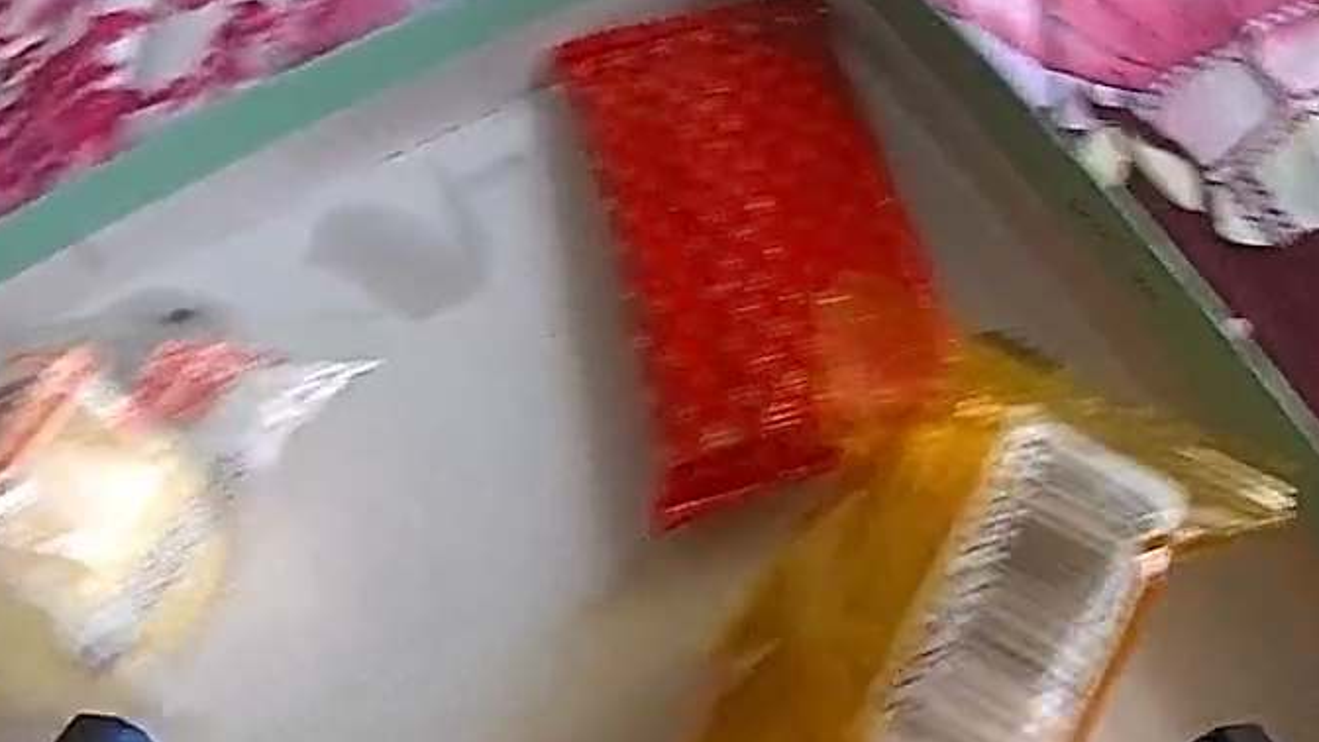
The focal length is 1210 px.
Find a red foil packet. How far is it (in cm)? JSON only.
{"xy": [782, 287], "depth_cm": 20.9}
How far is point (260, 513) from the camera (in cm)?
21.5
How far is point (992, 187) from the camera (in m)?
0.220
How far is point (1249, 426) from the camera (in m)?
0.172
